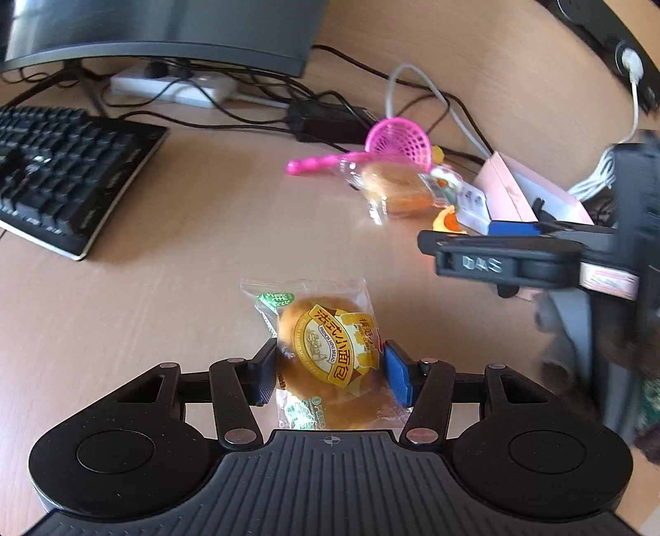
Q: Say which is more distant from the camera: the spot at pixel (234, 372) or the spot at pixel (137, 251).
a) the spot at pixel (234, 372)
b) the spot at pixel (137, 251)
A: b) the spot at pixel (137, 251)
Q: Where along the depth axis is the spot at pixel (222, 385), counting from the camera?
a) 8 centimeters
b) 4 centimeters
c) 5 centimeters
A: a) 8 centimeters
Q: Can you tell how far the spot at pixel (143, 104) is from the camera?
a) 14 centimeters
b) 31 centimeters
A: b) 31 centimeters
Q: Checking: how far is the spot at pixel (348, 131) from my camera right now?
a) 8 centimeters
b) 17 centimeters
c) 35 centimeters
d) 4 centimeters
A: c) 35 centimeters
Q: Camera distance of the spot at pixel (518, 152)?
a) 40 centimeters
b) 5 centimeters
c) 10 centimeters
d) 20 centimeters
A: a) 40 centimeters
